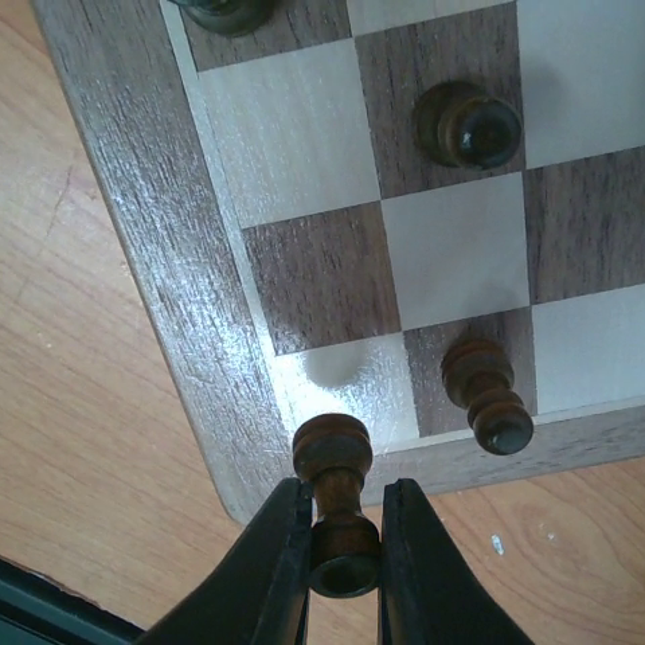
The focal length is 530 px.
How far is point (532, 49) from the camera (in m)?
0.097
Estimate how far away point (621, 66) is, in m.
0.099
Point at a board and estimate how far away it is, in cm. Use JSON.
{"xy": [169, 269], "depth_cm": 11.3}
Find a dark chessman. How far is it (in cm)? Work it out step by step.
Pixel: (336, 500)
Edges: (328, 413), (344, 597)
Size in the image = √((344 - 328)² + (597 - 413)²) = 185 px
Physical size ≈ 3.4 cm
Depth = focal length · physical size / size in the image = 530 · 3.4 / 185 = 9.7 cm
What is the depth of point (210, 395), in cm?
12.7
